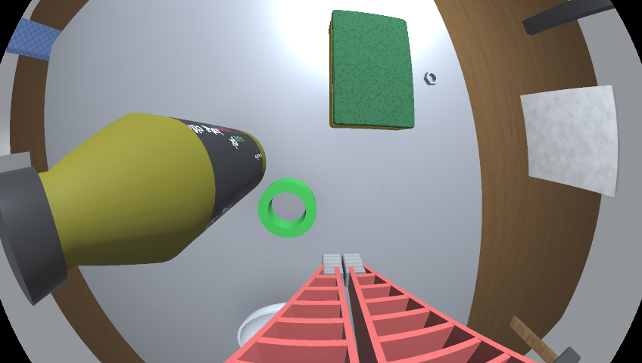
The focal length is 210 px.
From where this photo was taken, how far away is the nut at pixel (433,77)? Round it. 18 centimetres.
Let me know whether pixel (309,141) is farther from the camera than 9 centimetres. (Y/N) Y.
please estimate depth for the bottle at pixel (123,197)
Round it. 4 centimetres.
What is the distance between the camera and pixel (334,80)? Round it. 15 centimetres.
Is it the case that pixel (536,275) lies farther from the camera than the sponge at pixel (369,72)? (Y/N) Y.
Between pixel (243,167) and pixel (320,204), which is further from where the shot was taken? Pixel (320,204).
